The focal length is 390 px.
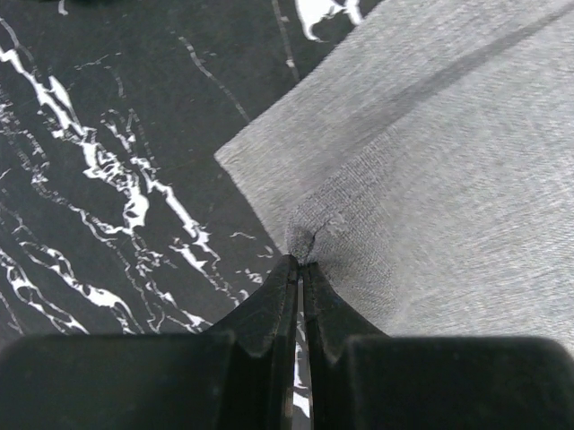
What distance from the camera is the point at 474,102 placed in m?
0.128

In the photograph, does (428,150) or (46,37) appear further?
(46,37)

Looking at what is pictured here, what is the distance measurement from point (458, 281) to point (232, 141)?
111 mm

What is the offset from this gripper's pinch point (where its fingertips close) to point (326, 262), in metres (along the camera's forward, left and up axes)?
(0.010, -0.011, -0.001)

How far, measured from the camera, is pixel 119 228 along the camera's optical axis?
221mm

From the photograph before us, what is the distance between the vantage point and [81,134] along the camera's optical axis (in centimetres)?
20.4

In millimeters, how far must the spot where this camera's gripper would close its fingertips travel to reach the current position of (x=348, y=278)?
26

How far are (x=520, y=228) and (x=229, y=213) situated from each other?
0.124 meters

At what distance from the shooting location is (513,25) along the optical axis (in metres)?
0.116

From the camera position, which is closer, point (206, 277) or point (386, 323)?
point (386, 323)

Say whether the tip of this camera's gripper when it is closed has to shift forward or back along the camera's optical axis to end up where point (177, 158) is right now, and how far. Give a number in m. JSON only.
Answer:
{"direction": "forward", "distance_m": 0.038}

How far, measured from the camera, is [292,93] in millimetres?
150

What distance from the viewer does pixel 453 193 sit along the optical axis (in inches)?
5.60

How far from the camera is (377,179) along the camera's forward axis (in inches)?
5.86

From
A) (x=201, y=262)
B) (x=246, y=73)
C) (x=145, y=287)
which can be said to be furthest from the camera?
(x=145, y=287)

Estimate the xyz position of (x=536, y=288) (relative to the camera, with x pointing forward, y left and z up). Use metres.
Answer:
(0.144, -0.097, -0.029)

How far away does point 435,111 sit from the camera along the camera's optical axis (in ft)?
0.439

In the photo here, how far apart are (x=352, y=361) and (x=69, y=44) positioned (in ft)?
0.678

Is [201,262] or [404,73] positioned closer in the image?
[404,73]

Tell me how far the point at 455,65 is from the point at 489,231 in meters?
0.062

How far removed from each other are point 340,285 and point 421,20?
104 mm

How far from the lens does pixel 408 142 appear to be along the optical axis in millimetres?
141

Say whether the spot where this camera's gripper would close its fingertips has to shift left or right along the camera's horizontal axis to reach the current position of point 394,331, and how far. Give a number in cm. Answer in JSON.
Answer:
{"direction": "right", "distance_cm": 4.4}

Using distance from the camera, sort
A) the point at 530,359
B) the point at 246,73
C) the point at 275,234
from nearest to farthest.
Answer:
the point at 530,359, the point at 246,73, the point at 275,234

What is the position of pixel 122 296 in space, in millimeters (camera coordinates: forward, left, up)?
(245, 102, -51)

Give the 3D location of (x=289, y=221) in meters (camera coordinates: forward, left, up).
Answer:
(0.170, -0.001, -0.003)

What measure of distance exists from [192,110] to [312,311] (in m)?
0.117
